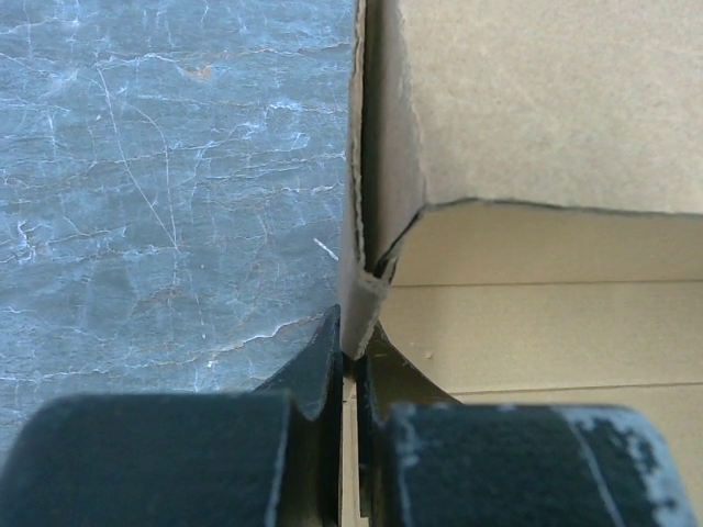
The estimated depth of the surface at (21,45) from the camera is 25.2 centimetres.
When the surface at (502,374) and the surface at (70,389) are compared by distance to the camera, the closer is the surface at (70,389).
The scene depth at the surface at (533,122) is 6.3 centimetres.
The camera sees the surface at (233,443) at a depth of 3.2 centimetres.
